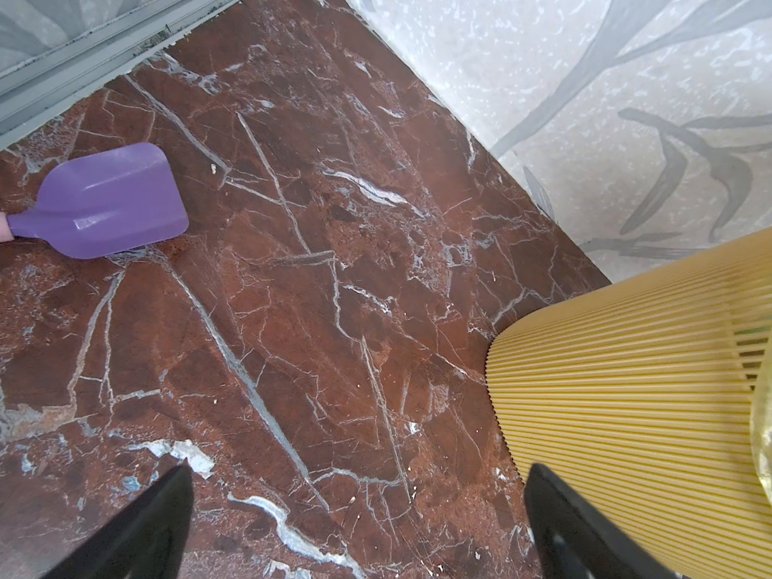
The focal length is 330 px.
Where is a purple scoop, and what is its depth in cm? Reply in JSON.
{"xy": [110, 207], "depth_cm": 23.2}
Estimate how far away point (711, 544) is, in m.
0.211
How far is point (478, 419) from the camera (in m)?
0.346
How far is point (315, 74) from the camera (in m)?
0.366
